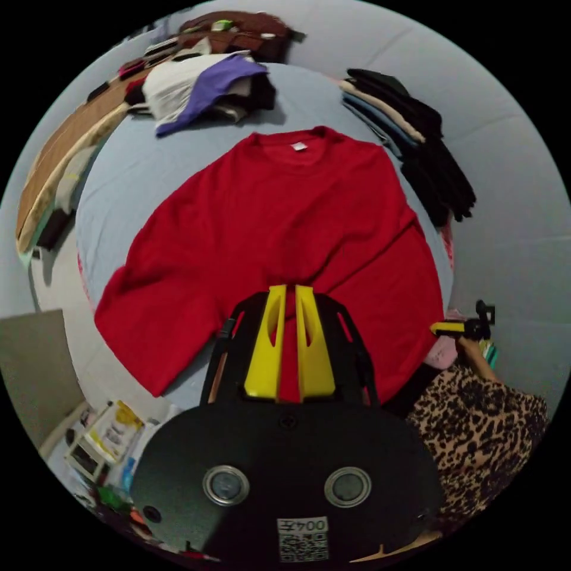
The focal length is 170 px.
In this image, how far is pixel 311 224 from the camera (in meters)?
0.282

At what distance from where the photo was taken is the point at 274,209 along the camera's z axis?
0.865 feet

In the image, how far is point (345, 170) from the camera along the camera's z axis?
31.1 centimetres

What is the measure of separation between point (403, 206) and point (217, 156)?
471 millimetres

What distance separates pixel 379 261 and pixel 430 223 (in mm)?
331

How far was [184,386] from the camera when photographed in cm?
21.8

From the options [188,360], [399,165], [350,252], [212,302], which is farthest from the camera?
[399,165]

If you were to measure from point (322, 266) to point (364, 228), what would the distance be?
5.40 inches

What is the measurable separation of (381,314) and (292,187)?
31.1cm

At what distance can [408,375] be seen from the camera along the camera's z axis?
0.346 m

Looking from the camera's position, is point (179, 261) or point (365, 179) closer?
point (179, 261)

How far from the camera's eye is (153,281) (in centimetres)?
20.2

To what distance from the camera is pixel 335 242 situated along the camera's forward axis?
0.295 metres

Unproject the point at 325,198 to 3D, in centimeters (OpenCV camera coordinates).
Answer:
(7.2, -17.8, 29.2)

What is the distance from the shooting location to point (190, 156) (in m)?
0.227

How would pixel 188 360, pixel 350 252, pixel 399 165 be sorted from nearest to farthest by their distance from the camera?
1. pixel 188 360
2. pixel 350 252
3. pixel 399 165

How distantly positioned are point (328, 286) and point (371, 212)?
210mm

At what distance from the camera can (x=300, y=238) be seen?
27.6 cm

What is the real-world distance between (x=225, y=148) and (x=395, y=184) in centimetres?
44.6

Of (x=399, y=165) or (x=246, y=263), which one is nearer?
(x=246, y=263)

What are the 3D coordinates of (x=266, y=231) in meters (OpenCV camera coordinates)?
(-0.035, -0.096, 0.259)

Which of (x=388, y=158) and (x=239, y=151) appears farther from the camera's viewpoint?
(x=388, y=158)

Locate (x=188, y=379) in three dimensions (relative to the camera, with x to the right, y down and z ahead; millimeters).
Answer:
(-162, 144, 221)
